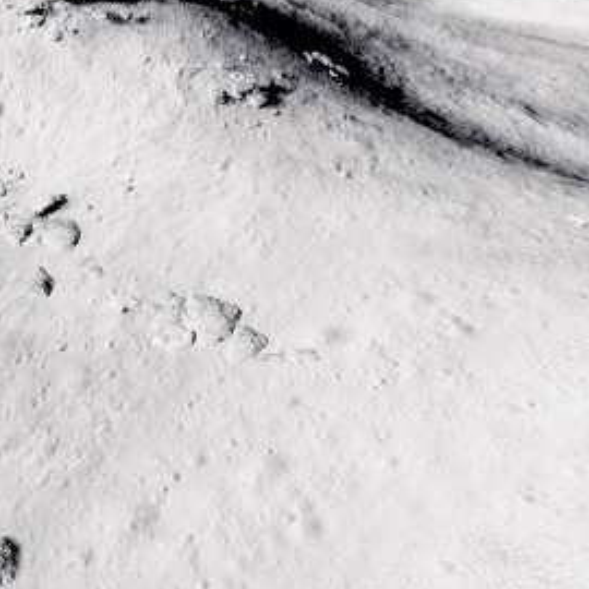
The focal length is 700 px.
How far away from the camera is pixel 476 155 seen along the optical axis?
37.3m

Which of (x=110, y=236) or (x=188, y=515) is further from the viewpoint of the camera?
(x=110, y=236)

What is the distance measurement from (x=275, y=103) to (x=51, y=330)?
19.7m

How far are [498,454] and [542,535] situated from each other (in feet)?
8.03

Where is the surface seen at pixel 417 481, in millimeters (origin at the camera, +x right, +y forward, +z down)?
(2623, 15873, 3931)

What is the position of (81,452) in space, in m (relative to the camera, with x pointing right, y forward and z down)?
(-5.54, 18.40, 3.99)

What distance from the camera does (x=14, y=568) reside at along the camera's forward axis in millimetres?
15064

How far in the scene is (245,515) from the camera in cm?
1594

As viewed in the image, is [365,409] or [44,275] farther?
[44,275]

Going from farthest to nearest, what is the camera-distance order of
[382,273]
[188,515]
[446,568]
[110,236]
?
1. [110,236]
2. [382,273]
3. [188,515]
4. [446,568]

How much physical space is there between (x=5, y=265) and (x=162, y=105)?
13.0m

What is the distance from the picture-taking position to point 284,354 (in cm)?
2143

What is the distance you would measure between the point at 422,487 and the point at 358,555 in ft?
7.10

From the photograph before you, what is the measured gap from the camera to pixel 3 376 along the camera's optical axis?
21.5 meters

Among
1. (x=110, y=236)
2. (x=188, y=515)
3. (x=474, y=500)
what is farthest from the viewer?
(x=110, y=236)

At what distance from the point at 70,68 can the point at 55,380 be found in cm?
2167

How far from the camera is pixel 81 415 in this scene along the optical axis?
64.8 ft

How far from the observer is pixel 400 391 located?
19.0 metres

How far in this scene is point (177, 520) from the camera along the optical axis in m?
16.1

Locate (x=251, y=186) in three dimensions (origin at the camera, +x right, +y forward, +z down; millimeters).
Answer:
(-1957, 30957, -4957)

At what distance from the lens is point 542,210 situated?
28.5m

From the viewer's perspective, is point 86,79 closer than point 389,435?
No

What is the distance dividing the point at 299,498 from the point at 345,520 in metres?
1.26
